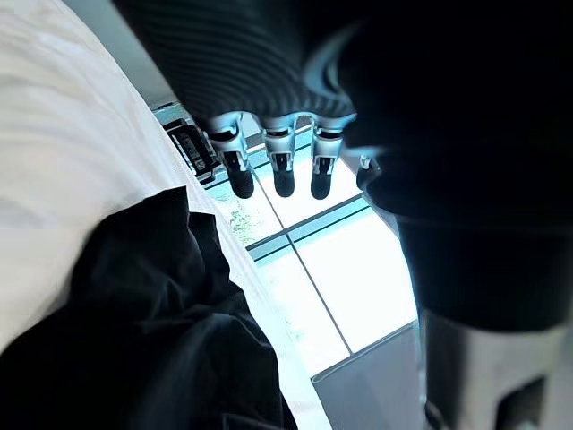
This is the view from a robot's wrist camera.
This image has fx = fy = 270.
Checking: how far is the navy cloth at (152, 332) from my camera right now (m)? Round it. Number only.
0.14

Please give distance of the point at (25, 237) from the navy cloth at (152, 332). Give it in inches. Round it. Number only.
3

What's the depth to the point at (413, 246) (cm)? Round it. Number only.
6

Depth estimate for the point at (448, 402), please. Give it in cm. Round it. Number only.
7

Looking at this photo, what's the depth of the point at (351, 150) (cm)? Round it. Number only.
7

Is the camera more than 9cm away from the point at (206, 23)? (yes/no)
No.

